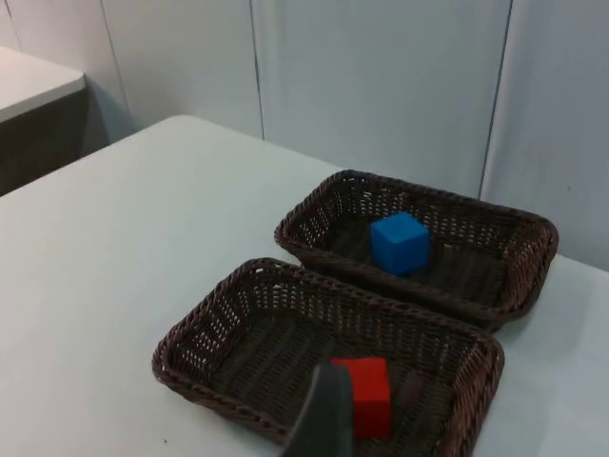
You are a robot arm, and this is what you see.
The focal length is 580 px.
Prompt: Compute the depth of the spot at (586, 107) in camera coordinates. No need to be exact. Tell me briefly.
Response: Roughly 0.65 metres.

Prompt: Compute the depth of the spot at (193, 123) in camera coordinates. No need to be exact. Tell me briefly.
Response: Roughly 1.08 metres.

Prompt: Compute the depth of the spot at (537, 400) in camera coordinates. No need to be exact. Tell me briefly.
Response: Roughly 0.56 metres.

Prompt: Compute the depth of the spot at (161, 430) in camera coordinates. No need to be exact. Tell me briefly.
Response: Roughly 0.55 metres.

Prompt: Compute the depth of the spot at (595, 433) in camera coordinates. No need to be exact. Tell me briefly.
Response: Roughly 0.53 metres.

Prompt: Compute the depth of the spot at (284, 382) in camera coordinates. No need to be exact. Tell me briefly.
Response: Roughly 0.57 metres.

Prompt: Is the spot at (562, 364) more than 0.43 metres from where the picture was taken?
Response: Yep.

